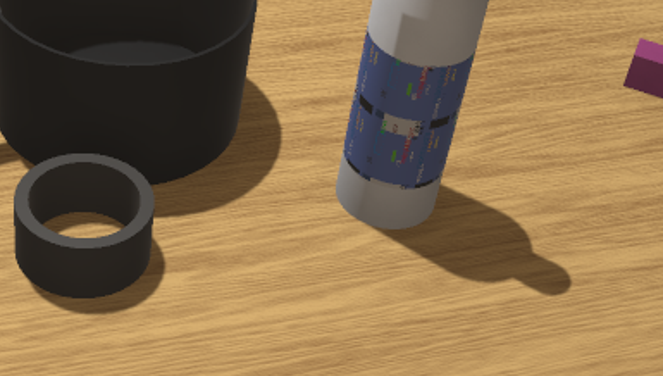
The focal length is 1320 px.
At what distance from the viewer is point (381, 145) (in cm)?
93.5

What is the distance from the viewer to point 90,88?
91.0 cm

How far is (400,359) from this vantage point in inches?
35.04

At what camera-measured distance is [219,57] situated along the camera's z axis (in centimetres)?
93.6

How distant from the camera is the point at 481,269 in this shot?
966 millimetres

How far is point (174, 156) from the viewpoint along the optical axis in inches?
38.25

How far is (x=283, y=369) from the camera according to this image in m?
0.868

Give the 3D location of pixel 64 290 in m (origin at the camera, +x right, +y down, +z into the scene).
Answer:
(-0.180, 0.069, 0.883)

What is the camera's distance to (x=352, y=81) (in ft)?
3.649

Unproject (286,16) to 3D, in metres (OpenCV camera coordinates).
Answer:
(-0.040, -0.151, 1.170)

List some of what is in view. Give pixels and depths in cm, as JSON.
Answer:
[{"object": "pot", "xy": [95, 14], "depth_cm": 109.5}]
